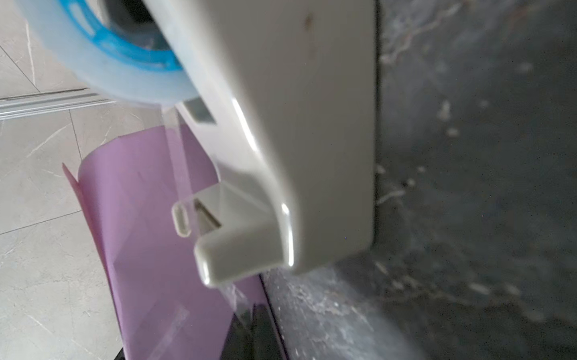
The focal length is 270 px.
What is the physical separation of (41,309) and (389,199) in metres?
0.868

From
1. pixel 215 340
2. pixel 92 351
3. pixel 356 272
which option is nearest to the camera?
pixel 356 272

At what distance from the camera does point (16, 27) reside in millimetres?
401

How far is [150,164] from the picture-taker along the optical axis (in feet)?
0.465

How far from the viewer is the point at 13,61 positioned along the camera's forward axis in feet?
1.547

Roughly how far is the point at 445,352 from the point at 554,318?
26 mm

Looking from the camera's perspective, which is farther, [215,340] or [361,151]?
[215,340]

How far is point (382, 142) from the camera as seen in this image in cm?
6.6

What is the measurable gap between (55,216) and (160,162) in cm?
72.3

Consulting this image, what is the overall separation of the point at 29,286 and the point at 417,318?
0.864 m

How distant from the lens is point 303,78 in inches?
2.04

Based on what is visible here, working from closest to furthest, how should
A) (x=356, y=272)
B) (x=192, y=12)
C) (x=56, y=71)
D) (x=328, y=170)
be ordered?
(x=192, y=12)
(x=328, y=170)
(x=356, y=272)
(x=56, y=71)

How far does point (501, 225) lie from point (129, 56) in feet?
0.242

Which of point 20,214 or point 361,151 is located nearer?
point 361,151

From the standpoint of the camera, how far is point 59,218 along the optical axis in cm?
63.1

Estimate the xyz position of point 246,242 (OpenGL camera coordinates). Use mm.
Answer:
(-10, -13, -61)

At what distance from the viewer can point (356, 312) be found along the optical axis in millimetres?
94

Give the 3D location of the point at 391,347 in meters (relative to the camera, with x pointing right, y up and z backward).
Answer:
(0.028, -0.044, -0.084)

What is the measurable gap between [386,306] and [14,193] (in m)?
0.872

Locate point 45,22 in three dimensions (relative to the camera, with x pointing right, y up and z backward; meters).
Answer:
(-0.044, 0.027, -0.041)

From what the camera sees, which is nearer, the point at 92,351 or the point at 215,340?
the point at 215,340

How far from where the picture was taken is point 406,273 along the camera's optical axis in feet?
0.237

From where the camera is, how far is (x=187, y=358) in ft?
0.429
